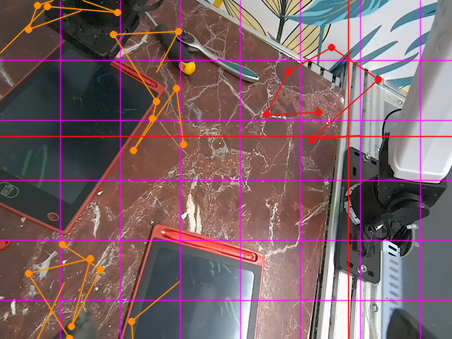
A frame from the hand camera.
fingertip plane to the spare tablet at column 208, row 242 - 8.4 in
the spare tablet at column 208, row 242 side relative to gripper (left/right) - Left
